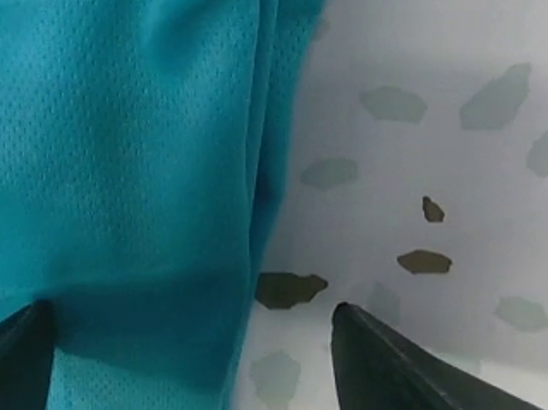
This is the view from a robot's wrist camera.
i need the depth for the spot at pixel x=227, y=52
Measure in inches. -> 4.1in.
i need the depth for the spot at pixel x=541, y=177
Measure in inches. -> 5.0in.
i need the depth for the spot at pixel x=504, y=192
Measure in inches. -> 5.1in.
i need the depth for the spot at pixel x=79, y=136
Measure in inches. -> 4.4in.
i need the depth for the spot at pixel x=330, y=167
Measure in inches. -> 5.3in.
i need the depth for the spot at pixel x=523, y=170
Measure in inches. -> 5.0in.
